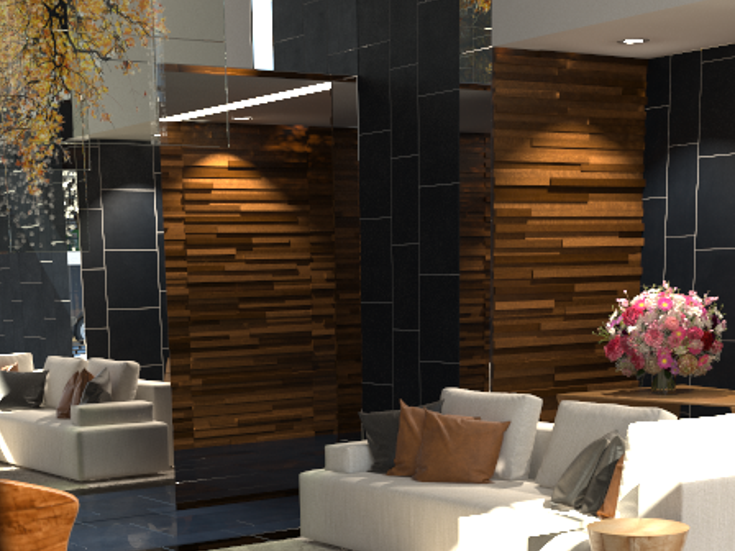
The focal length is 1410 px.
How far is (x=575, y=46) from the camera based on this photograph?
9.07 m

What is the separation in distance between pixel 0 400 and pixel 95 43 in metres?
2.16

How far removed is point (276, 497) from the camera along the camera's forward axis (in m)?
9.66

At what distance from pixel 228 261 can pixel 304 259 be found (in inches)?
31.7

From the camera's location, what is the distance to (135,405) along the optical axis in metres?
9.01

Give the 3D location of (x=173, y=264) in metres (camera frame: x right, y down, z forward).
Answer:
(-1.69, -0.08, 12.48)

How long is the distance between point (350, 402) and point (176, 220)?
10.2ft

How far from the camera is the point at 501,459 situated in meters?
7.41

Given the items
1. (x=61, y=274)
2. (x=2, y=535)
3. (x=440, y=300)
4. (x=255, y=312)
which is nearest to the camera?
(x=2, y=535)

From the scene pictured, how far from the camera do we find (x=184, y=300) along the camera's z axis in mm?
12552

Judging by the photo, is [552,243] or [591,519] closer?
[591,519]

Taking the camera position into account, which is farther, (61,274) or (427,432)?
(61,274)

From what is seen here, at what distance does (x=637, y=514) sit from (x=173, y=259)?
7231mm

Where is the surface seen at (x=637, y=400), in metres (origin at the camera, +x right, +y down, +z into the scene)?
(1.58, 0.74, 8.41)

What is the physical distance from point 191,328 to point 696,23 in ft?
18.6

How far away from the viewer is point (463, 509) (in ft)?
22.2

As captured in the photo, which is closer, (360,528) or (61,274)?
(360,528)

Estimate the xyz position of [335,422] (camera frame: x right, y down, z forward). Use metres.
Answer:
(-0.30, 1.38, 13.49)

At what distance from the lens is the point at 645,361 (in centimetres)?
862

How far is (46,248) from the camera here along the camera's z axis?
303 inches

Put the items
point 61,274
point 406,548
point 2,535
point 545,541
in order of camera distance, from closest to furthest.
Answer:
point 2,535
point 545,541
point 406,548
point 61,274

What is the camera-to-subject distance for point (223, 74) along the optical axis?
8373mm

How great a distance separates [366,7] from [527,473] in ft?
12.6
